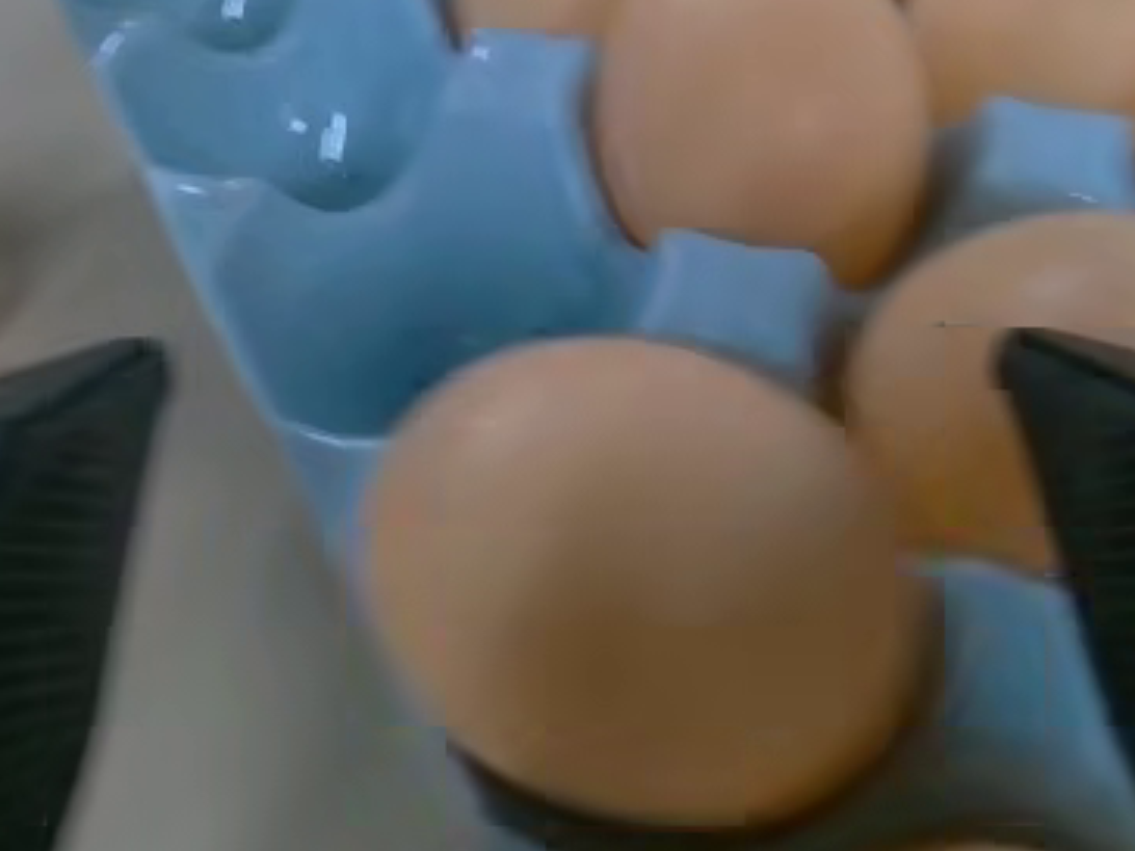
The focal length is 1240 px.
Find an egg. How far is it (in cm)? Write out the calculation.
Location: (647, 603)
Edges: (516, 350), (759, 821)
Span in pixels = √((759 − 516)² + (821 − 350)²) = 530 px
Actual span ≈ 4.4 cm
Depth = focal length × actual span ÷ span in pixels = 1240 × 4.4 ÷ 530 = 10.3 cm
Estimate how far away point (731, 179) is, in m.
0.14
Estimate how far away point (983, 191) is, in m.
0.14
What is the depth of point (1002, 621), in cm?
10.1
